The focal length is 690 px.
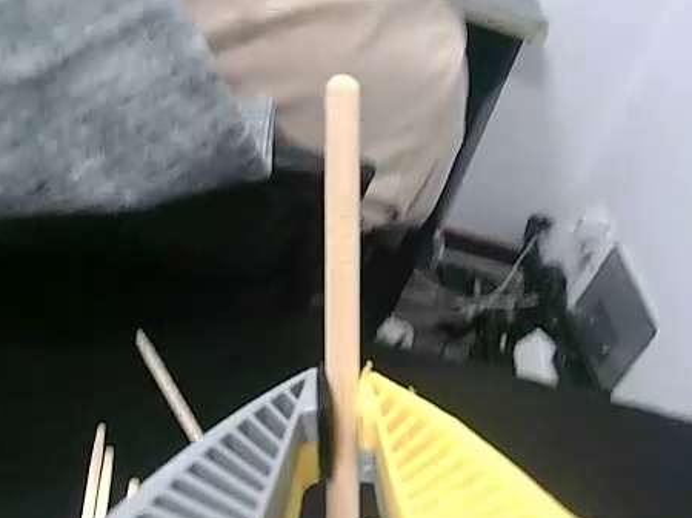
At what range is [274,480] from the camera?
10.0cm

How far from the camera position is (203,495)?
9.5 cm

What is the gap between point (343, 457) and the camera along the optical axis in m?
0.14

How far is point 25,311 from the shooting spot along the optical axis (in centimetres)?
51.6

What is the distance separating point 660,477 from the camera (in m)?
0.54

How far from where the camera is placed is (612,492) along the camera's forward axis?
1.691 feet

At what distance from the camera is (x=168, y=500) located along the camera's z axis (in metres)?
0.09

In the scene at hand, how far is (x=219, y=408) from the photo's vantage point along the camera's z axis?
0.50m

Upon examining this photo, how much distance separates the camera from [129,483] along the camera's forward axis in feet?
1.46
